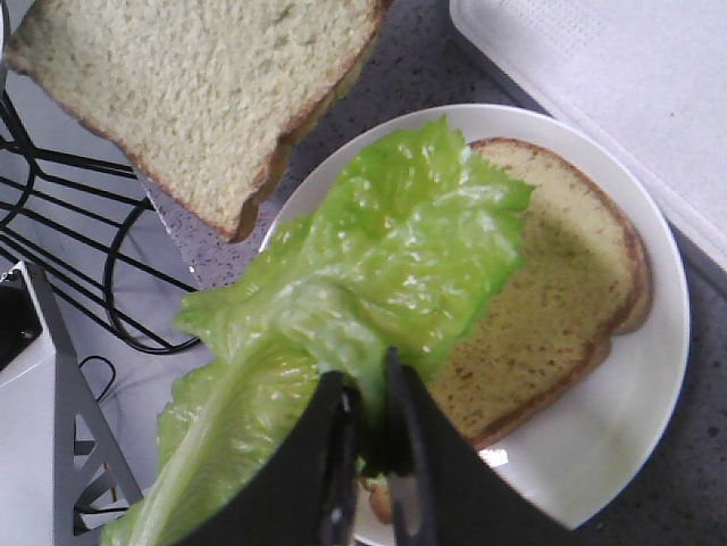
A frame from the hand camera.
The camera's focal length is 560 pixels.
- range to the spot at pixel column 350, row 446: 10.1 centimeters
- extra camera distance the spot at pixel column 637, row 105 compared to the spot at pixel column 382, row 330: 10.8 centimeters
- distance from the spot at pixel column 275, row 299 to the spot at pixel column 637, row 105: 18.4 centimeters
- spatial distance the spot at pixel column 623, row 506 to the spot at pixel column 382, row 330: 13.7 centimeters
